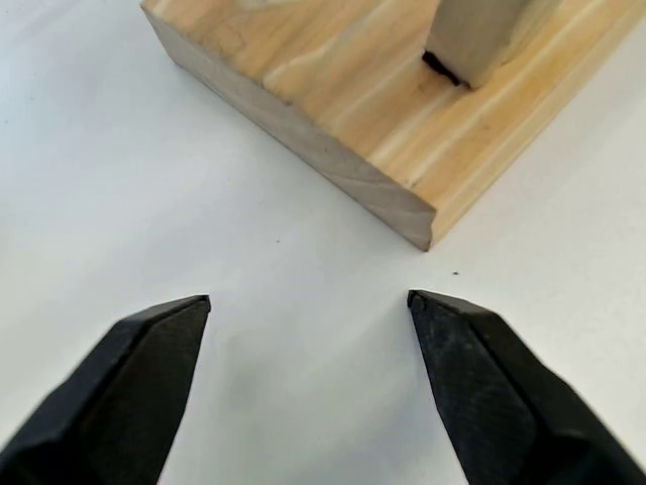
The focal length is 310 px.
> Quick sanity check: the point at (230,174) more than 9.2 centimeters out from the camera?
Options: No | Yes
Yes
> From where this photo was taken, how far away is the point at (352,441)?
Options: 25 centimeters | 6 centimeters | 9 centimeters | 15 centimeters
9 centimeters
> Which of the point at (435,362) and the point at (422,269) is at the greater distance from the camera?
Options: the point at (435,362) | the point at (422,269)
the point at (422,269)
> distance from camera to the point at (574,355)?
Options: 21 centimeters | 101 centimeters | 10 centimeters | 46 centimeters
10 centimeters
